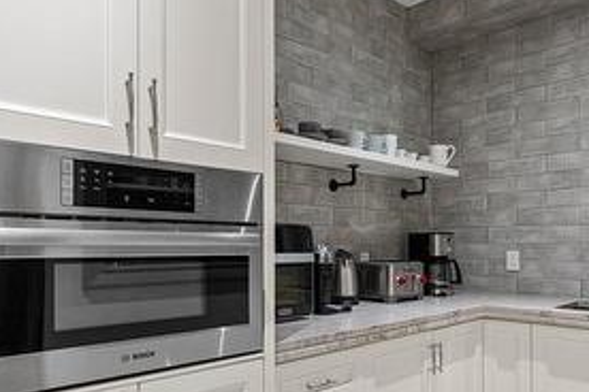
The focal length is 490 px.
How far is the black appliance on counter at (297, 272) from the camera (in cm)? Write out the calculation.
Edges: (294, 223), (296, 319)
True size ≈ 35.8 cm
Size in the image = sqrt((296 - 294)^2 + (319 - 223)^2) = 96 px
Depth = focal length * true size / size in the image = 490 * 35.8 / 96 = 182.7 cm
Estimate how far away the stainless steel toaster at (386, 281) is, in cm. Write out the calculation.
Edges: (358, 281), (423, 281)
True size ≈ 32.3 cm
Size in the image = 423 - 358 = 65 px
Depth = focal length * true size / size in the image = 490 * 32.3 / 65 = 243.5 cm
